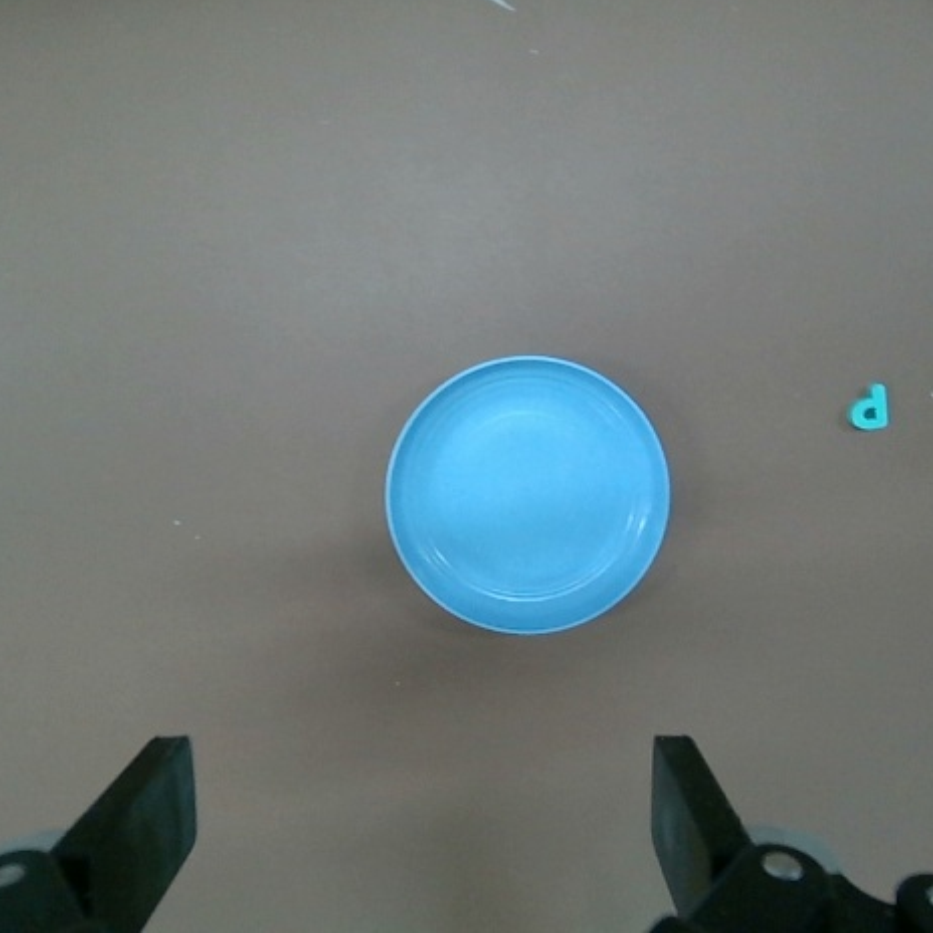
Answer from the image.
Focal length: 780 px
- The blue plate seen at (529, 479): how wide? Use a full sentence.
- For the blue plate seen at (529, 479), the width is 19.7 cm.
- Checking: how far is the blue plate seen at (529, 479) from my camera right now? Use a full sentence.
- Measured from the camera, the blue plate seen at (529, 479) is 56.1 cm away.
